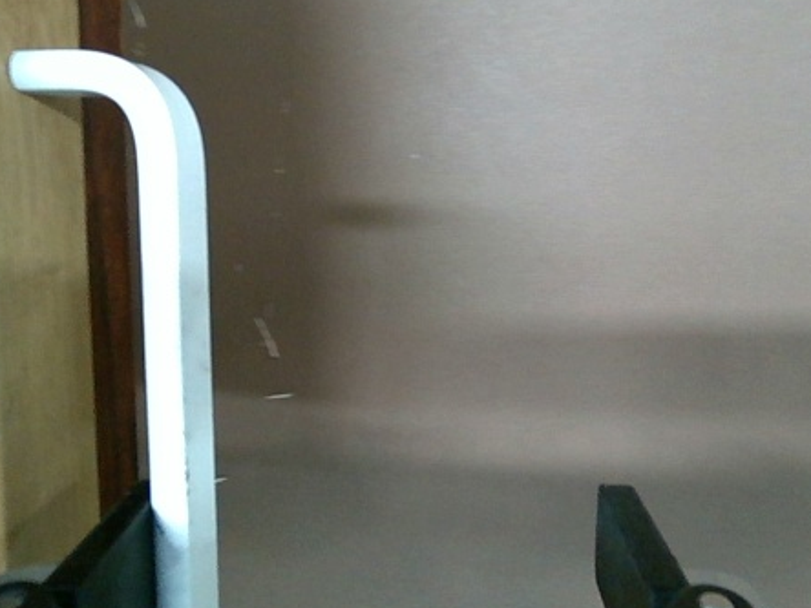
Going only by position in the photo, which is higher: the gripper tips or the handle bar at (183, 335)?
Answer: The handle bar at (183, 335).
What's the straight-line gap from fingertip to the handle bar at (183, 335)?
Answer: 6.8 cm.
